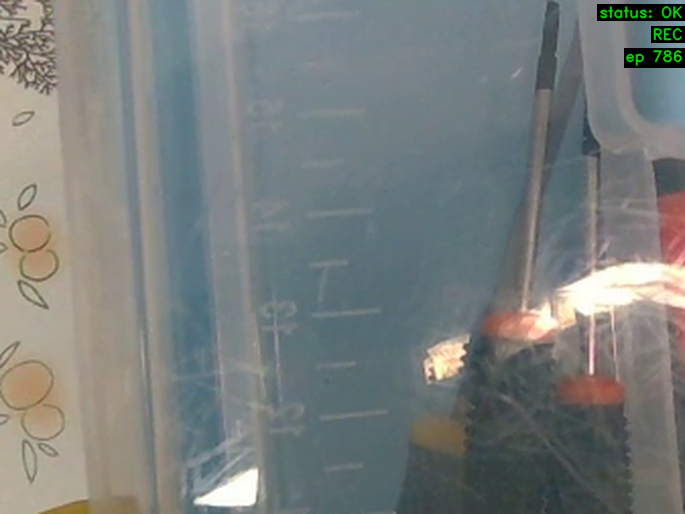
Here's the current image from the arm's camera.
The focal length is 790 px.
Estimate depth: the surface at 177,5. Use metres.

The depth is 0.209 meters.

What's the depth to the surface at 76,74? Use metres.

It's about 0.207 meters away.

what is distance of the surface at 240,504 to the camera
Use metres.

I'd say 0.189 meters.

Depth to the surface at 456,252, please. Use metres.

It's about 0.198 meters away.

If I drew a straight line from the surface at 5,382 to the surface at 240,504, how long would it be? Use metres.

It comes to 0.066 meters.

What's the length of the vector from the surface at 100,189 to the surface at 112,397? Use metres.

Roughly 0.051 meters.

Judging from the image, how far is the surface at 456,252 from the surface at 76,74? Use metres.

Just about 0.105 meters.

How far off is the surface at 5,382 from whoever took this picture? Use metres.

Depth: 0.204 meters.

